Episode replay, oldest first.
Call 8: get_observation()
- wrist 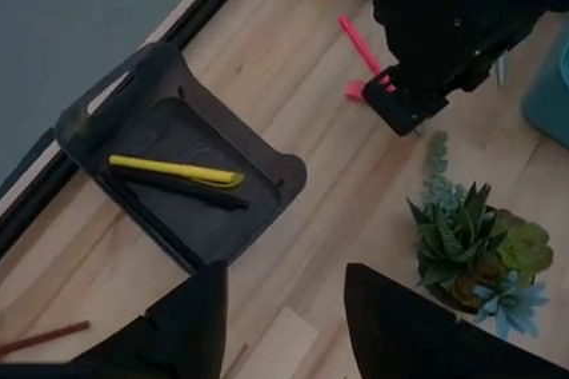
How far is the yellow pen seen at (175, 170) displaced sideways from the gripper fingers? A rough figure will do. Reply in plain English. The side-to-side move that centers the gripper on the yellow pen seen at (175, 170) is 9 centimeters left.
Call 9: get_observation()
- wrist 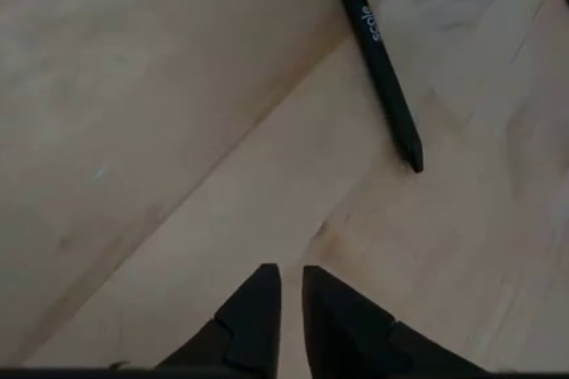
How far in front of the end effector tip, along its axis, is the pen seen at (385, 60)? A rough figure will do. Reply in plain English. The forward offset of the pen seen at (385, 60) from the gripper's fingertips along the gripper's pointing direction is 12 centimeters.
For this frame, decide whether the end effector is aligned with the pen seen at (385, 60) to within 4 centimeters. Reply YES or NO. NO
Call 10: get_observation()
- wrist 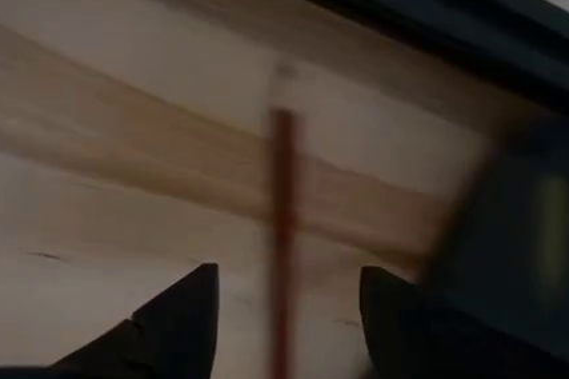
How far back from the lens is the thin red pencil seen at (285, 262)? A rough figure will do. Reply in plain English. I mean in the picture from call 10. The thin red pencil seen at (285, 262) sits 14 centimeters from the camera.
